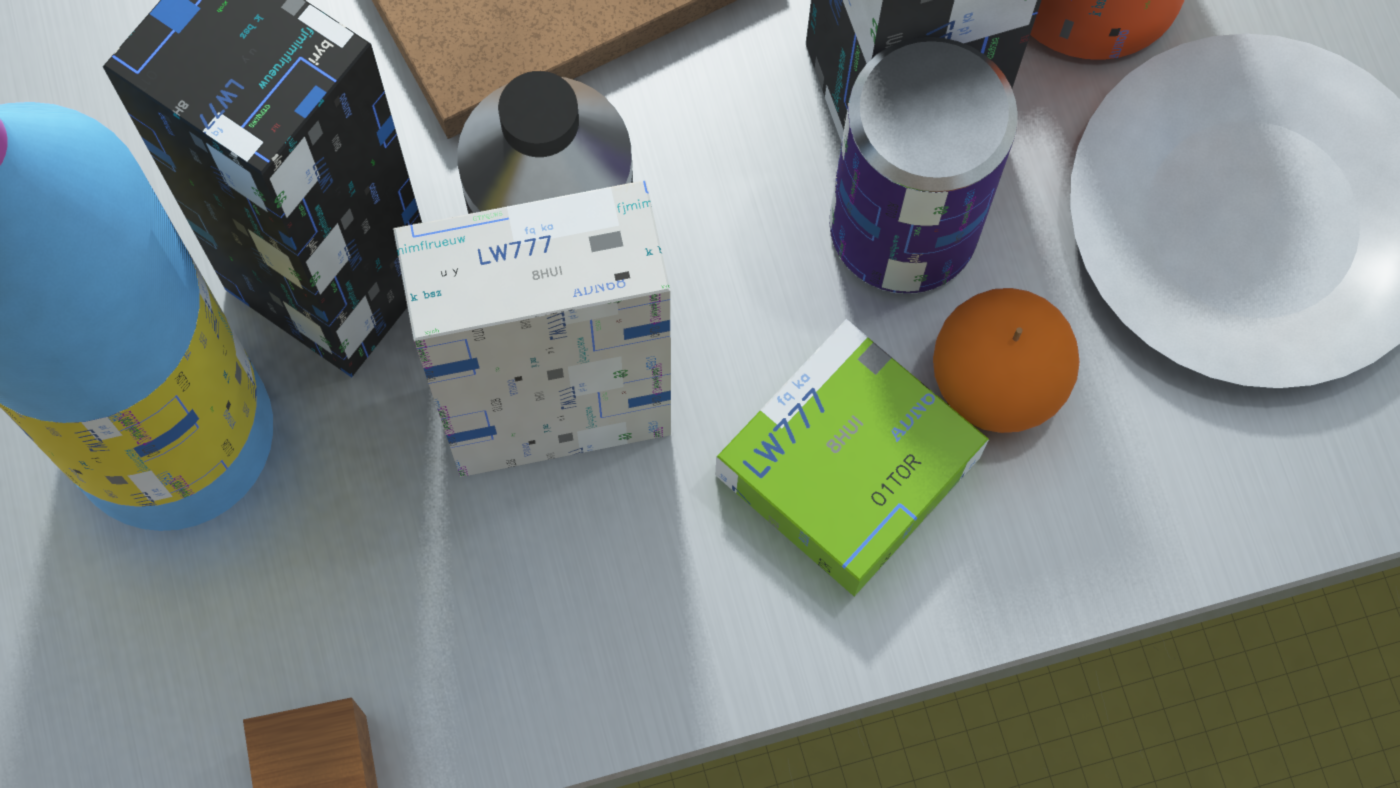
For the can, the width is 63 millimetres.
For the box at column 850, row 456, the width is 80 millimetres.
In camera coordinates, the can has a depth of 857 millimetres.
